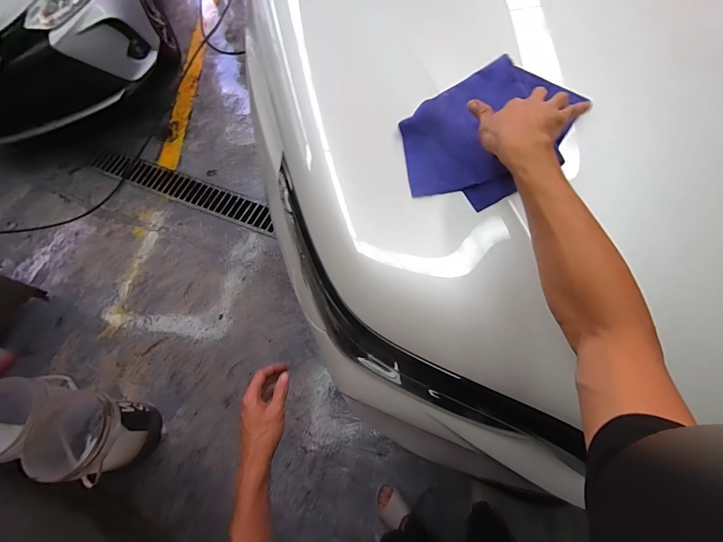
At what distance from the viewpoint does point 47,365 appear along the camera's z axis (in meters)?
1.826

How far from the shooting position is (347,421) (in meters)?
1.503

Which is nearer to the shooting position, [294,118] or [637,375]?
[637,375]

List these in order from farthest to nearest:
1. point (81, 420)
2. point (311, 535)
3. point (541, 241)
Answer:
point (81, 420) → point (311, 535) → point (541, 241)

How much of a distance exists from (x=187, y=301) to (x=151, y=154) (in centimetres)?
130.1

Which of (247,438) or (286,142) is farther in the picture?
(286,142)

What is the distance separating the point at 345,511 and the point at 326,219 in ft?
4.340

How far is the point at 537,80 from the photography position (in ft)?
1.785

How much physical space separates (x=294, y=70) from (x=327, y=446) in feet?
4.686

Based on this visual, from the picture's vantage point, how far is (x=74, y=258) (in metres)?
2.091

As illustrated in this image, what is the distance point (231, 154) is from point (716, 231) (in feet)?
8.427

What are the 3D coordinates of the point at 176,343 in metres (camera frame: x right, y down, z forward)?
(-0.974, 0.382, 1.745)

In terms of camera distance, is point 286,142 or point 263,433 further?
point 286,142

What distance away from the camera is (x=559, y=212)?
37.0 centimetres

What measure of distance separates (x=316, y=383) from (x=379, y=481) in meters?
0.495

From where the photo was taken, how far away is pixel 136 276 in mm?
2083

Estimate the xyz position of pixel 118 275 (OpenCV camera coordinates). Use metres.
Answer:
(-1.501, 0.030, 2.050)

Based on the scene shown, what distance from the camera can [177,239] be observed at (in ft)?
6.497

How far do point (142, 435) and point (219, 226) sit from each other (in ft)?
3.835

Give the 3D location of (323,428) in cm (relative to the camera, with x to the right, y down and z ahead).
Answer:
(-17.4, 71.7, 150.7)

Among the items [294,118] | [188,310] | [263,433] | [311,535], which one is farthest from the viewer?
[188,310]

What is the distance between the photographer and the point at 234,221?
6.713 feet

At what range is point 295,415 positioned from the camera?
5.076 feet
